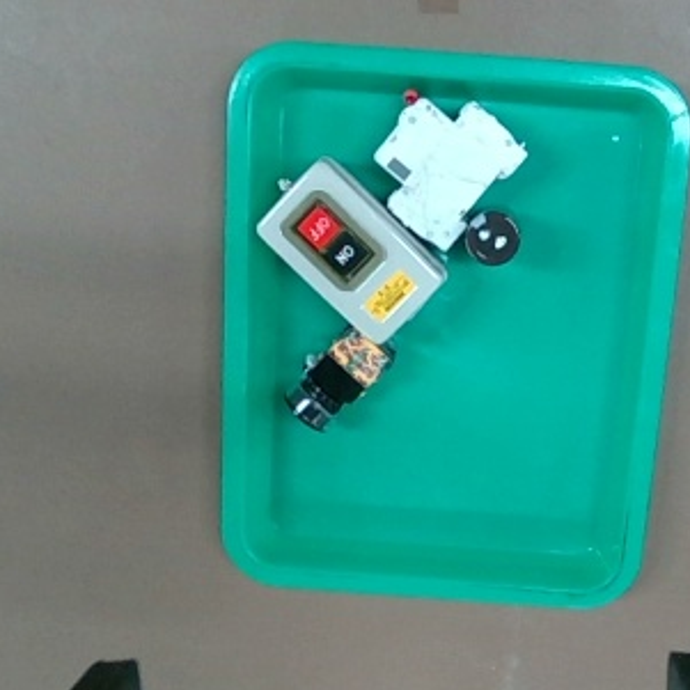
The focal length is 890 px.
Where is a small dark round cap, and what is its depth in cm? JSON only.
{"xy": [491, 237], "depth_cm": 49.3}
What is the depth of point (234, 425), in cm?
53.9
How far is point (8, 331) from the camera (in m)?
0.561
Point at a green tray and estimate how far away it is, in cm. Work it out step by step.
Location: (487, 475)
Opposite edges: (424, 594), (465, 57)
Size in pixels = sqrt((465 - 424)^2 + (594 - 57)^2) = 539 px
Actual size ≈ 33.0 cm
Depth = focal length * actual size / size in pixels = 890 * 33.0 / 539 = 54.5 cm
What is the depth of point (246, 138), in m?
0.504
